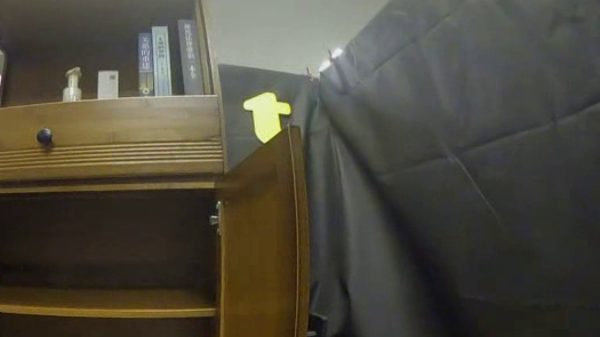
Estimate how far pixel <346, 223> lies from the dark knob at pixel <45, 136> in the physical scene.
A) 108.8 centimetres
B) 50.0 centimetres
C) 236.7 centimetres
A
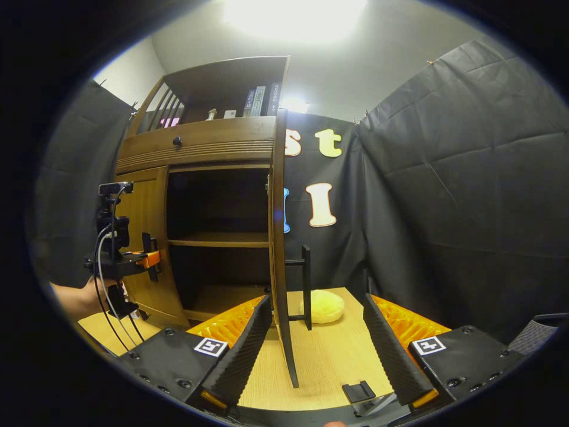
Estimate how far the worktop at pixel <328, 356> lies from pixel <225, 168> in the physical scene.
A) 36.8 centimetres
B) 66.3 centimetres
B
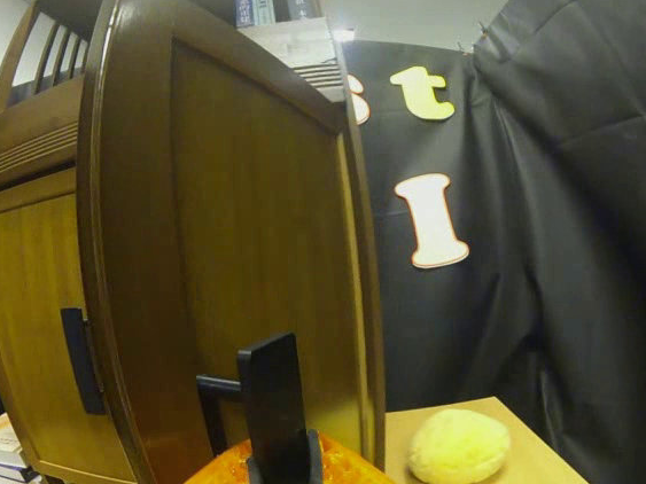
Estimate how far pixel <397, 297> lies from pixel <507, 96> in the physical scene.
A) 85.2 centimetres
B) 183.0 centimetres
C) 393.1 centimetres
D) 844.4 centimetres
A
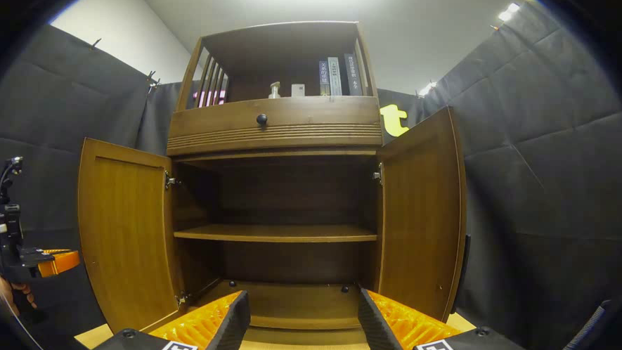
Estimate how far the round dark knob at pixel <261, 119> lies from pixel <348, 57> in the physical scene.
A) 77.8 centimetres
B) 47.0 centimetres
B
